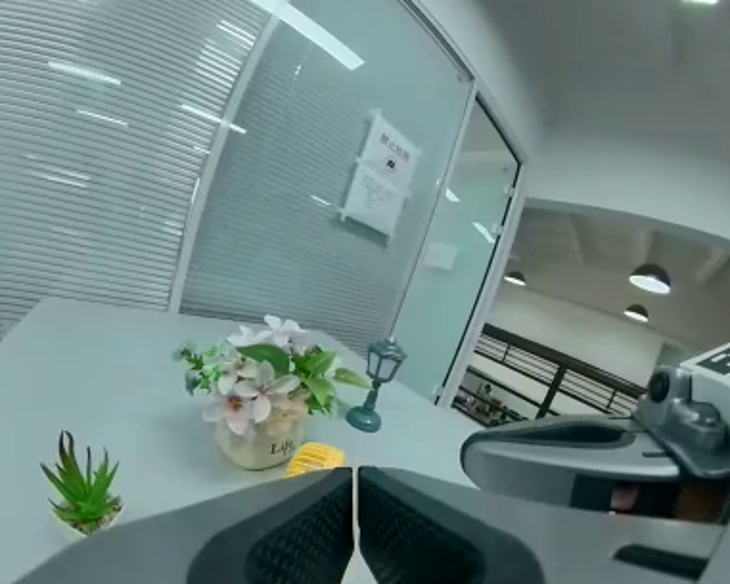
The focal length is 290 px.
farther from camera: the fan at pixel 315,460 or the point at 340,282?
the point at 340,282
closest to cam between the point at 186,452 and the point at 345,263?
the point at 186,452
Tell me the distance from the viewpoint to the point at 148,449. Measure in inches.
about 11 inches
quick q: the point at 315,265 farther from cam than the point at 435,360?
no
I'd like the distance from the camera to the point at 192,276. Measure in inches.
about 34 inches
